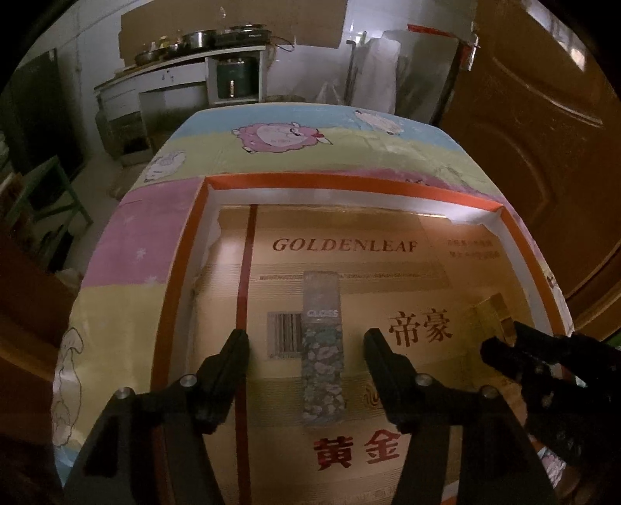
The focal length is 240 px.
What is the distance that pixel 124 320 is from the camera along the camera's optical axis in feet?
0.408

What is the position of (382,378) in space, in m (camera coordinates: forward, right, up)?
(0.086, 0.030, -0.043)

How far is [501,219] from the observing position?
19.2cm

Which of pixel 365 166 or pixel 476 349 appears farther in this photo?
pixel 365 166

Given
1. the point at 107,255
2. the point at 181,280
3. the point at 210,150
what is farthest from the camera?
the point at 210,150

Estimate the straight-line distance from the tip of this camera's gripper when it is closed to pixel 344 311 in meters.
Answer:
0.028

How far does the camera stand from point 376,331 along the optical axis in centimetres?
11.2

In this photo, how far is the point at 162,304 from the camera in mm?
103

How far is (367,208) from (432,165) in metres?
0.179

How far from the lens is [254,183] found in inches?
6.74

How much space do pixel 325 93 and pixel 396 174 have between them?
100.3 centimetres

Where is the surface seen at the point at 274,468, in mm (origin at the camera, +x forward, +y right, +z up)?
(91, -17, -101)

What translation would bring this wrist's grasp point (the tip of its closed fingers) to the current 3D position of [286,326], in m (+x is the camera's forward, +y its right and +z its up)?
(0.003, -0.012, 0.004)

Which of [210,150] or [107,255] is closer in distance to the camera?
[107,255]

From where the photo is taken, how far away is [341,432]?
10.5 centimetres

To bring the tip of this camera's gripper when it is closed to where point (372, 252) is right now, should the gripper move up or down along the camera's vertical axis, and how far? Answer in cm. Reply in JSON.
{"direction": "up", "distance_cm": 4.9}

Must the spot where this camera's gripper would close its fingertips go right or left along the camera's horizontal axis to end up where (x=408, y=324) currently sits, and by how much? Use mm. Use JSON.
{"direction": "right", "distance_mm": 64}

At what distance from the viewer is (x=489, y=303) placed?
0.436ft

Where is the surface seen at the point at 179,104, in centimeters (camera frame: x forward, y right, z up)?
(122.8, -93.3, 121.4)

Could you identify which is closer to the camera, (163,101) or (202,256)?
(202,256)

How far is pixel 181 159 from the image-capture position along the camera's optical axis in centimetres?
23.8

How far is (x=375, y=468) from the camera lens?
0.303 feet

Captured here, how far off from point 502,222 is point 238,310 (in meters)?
0.270

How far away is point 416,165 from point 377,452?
312 mm

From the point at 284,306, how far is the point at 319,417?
68 millimetres

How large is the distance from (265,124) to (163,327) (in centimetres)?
32.1

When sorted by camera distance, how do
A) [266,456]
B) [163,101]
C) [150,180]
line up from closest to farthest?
[266,456] < [150,180] < [163,101]
